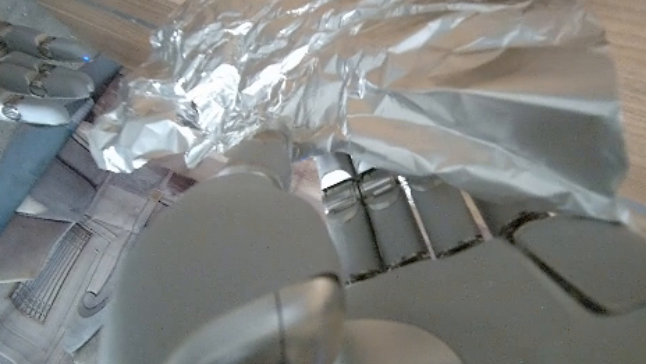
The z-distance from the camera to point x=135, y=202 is 76.0 cm.
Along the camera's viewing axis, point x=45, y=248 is 79.4 cm out.
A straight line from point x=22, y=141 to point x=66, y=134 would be 7.9 cm long.
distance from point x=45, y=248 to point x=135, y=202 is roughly 23.9 cm
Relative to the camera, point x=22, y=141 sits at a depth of 80.9 cm.
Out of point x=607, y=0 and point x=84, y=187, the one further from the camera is point x=84, y=187.
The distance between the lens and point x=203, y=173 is 73.6 cm.
